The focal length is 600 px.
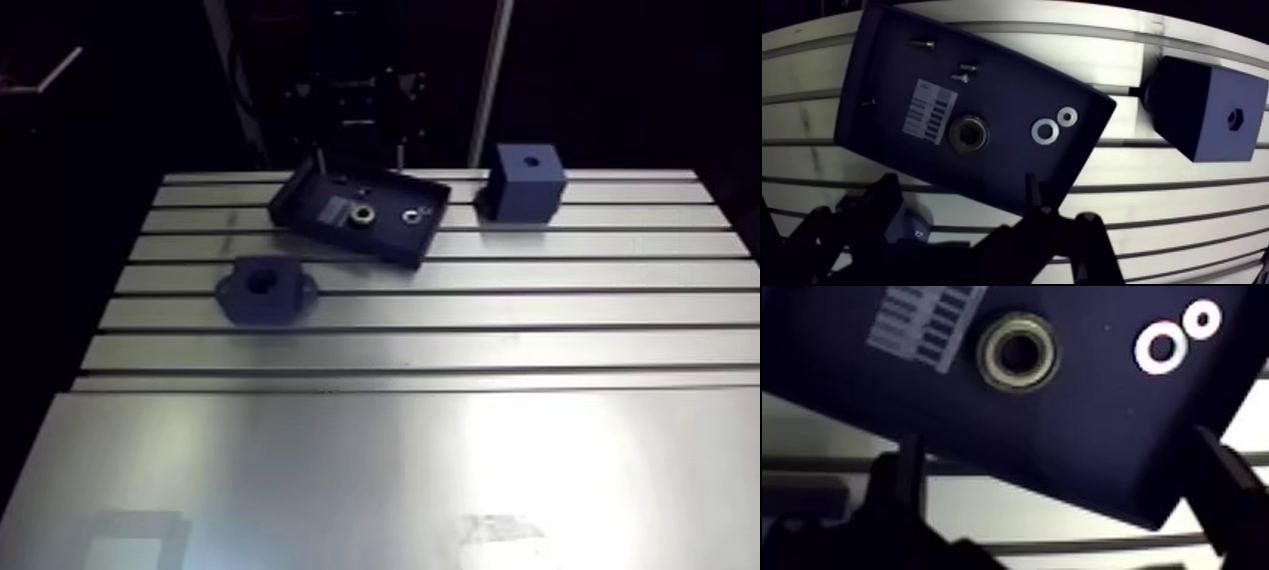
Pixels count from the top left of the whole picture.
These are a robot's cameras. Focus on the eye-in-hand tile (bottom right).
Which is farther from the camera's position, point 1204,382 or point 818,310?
point 1204,382

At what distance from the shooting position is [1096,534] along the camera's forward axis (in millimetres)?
305

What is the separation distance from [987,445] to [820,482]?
0.082m

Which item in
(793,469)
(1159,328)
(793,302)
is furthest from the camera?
(793,469)

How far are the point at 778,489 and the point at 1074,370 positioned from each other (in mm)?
148

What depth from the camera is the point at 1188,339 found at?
9.97 inches

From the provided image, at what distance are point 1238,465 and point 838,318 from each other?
0.530ft

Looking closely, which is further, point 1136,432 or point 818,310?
point 1136,432

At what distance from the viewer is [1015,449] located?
0.267m

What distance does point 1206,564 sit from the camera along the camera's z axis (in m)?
0.328

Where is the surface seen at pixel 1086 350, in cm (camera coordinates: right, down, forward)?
(3.0, -3.3, 25.0)

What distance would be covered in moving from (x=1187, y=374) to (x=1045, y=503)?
9.3 centimetres

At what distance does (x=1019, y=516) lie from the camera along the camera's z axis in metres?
0.293

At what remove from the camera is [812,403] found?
0.223m

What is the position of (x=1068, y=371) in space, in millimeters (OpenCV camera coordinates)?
(23, -24, 254)

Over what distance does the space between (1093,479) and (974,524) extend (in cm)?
6.2

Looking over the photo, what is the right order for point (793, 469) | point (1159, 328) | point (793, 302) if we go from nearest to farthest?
point (793, 302) < point (1159, 328) < point (793, 469)

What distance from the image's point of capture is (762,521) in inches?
9.81

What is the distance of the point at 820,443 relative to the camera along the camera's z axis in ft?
0.856

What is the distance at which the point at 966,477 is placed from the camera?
28.0 cm

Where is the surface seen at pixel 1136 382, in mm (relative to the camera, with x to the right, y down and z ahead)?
(54, -19, 260)

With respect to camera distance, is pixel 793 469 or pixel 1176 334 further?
pixel 793 469

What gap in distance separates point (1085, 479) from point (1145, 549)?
0.229ft
